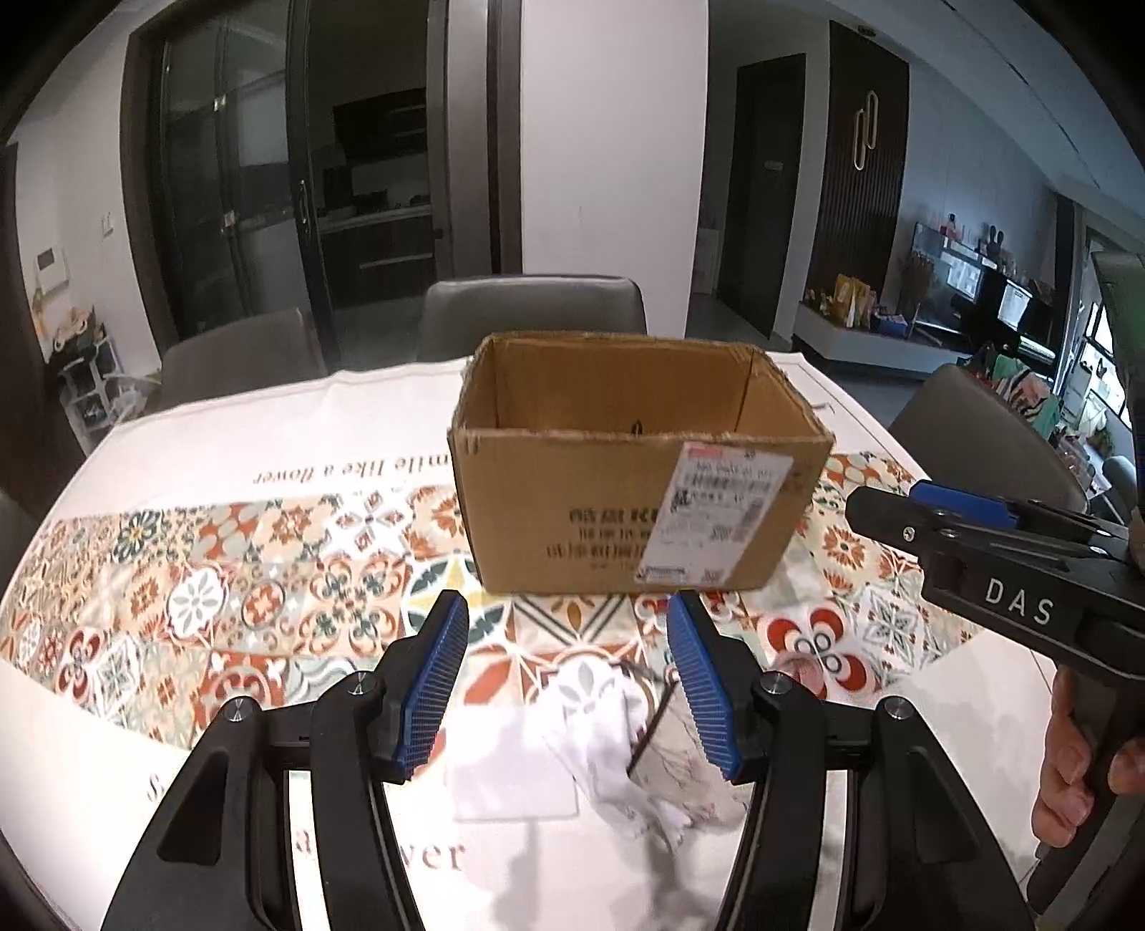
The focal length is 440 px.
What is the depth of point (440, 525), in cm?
38.8
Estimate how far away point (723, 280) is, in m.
3.178
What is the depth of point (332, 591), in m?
0.327
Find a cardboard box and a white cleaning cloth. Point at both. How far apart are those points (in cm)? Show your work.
Cardboard box: pixel (614, 463), depth ≈ 24.3 cm
White cleaning cloth: pixel (594, 712), depth ≈ 26.2 cm
Offset across the image ≈ 16.1 cm
Depth offset = 26.2 - 24.3 = 1.9 cm
Total distance = √(offset across the image² + depth offset²) = √(16.1² + 1.9²) = 16.2 cm
